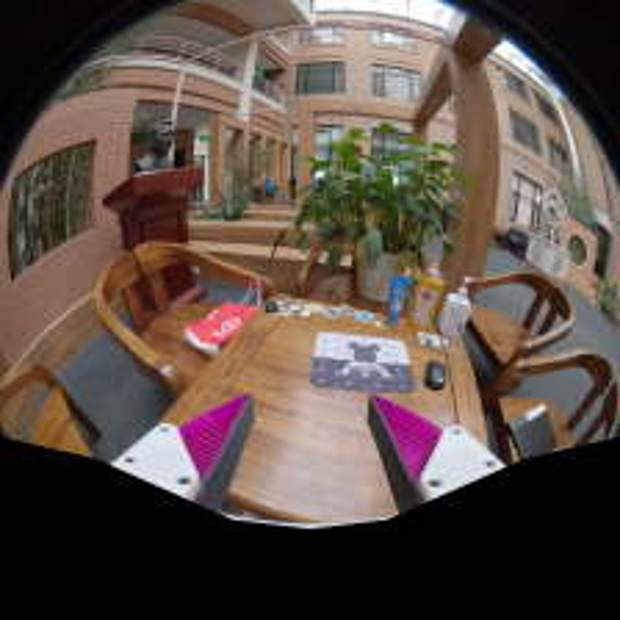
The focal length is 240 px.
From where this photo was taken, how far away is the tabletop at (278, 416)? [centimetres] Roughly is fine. 45 cm
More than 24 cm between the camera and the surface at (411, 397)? yes
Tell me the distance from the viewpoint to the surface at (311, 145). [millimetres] 3924 mm
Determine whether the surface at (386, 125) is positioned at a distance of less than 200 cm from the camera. yes
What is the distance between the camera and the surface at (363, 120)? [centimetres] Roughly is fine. 524 cm
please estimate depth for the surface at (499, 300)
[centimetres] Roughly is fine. 224 cm
